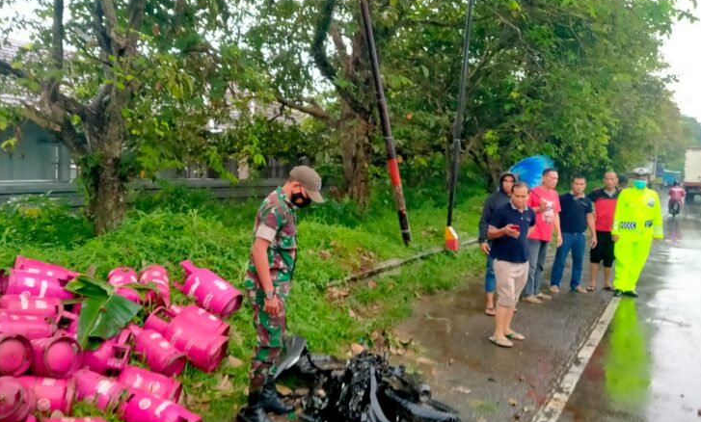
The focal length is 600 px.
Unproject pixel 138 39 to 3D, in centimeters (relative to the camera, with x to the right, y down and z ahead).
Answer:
(-244, -197, 694)

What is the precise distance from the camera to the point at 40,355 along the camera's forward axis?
354 cm

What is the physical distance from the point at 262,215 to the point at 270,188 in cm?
1137

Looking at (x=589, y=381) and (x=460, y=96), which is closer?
(x=589, y=381)

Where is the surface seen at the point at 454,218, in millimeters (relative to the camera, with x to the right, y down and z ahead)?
(2531, 176, 14734)

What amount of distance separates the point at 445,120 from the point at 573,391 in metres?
8.47

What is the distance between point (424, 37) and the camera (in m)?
14.7

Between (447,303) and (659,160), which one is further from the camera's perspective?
(659,160)

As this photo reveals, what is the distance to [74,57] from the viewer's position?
655 centimetres

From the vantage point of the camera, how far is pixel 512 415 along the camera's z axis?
4579 mm

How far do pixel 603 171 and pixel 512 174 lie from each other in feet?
92.1

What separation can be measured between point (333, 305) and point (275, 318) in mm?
2778

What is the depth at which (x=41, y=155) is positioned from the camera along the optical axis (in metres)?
13.1

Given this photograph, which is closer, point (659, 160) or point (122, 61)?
point (122, 61)

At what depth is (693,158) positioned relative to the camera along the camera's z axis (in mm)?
35467

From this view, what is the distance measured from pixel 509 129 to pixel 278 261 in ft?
39.3

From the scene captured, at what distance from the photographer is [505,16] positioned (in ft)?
40.5

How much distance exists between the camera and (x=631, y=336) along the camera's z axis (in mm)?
6778

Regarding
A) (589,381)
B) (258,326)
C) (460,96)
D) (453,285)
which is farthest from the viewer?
(460,96)

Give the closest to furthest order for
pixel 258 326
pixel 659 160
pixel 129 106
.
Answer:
pixel 258 326
pixel 129 106
pixel 659 160

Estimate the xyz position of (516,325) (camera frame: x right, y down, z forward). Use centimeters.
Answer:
(194, 134, 709)

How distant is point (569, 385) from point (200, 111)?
5.98 m

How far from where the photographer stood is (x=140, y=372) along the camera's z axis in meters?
3.97
